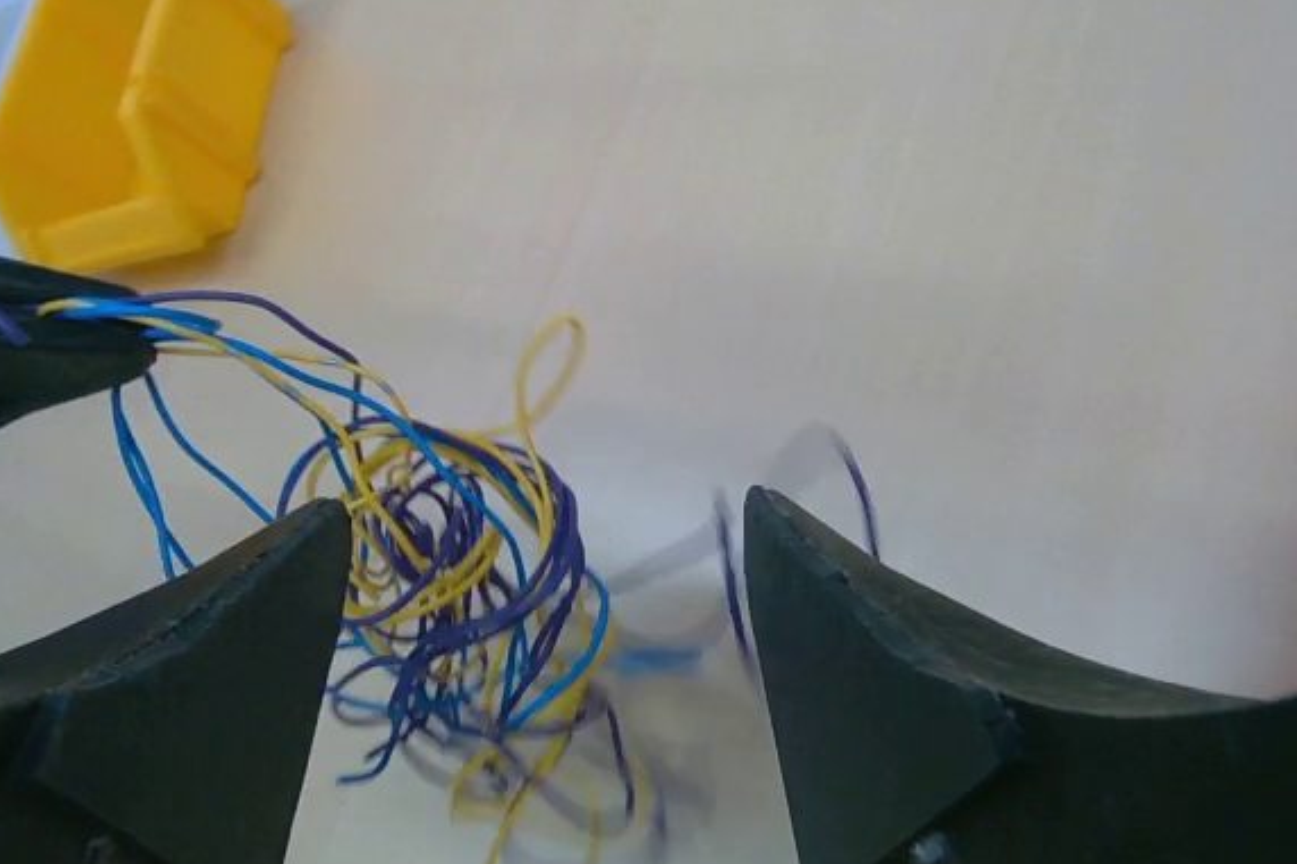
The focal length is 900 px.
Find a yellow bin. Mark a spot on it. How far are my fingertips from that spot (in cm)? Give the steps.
Where the fingertips would meet: at (544, 514), depth ~ 14.9 cm
Yellow bin: at (175, 103), depth ~ 40.6 cm
Ahead = object depth - fingertip depth = 40.6 - 14.9 = 25.7 cm
Right of the fingertips ~ -17.8 cm
Down from the fingertips ~ -15.4 cm
Straight-line distance = sqrt(ahead**2 + right**2 + down**2) = sqrt(25.7**2 + (-17.8)**2 + (-15.4)**2) = 34.8 cm
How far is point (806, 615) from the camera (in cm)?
11.0
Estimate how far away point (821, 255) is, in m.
0.295
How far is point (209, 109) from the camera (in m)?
0.432
